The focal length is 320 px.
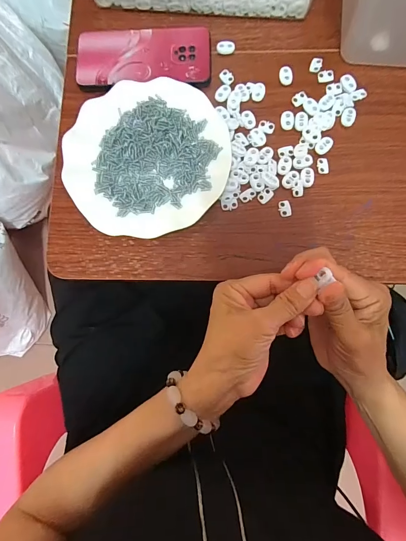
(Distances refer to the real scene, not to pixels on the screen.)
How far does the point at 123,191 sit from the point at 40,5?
561 millimetres

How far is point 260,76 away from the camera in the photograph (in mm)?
387

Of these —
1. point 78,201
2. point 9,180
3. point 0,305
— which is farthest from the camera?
point 0,305

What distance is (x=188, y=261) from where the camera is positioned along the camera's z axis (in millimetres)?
358

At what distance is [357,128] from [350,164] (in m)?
0.047

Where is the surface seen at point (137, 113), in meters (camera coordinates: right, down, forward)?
(-0.077, -0.183, 0.370)

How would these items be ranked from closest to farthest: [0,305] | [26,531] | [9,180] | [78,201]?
[26,531], [78,201], [9,180], [0,305]

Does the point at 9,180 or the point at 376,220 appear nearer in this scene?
the point at 376,220

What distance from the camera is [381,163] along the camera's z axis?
366 millimetres

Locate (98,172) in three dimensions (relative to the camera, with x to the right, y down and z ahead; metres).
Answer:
(-0.120, -0.113, 0.363)

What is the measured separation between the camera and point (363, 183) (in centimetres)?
36.3

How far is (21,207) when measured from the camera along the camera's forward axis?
719mm

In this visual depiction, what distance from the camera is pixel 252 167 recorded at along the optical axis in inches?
14.34

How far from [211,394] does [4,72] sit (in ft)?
2.131

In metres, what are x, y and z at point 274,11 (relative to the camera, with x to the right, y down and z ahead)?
(0.088, -0.320, 0.391)

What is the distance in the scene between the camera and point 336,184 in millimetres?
363

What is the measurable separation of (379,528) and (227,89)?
526 mm

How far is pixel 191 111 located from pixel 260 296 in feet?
0.771

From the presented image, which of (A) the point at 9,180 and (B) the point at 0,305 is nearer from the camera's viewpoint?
(A) the point at 9,180

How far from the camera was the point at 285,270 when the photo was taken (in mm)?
259

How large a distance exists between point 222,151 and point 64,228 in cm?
20.3

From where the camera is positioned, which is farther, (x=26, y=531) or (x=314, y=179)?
(x=314, y=179)

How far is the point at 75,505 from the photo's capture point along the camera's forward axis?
0.251 m
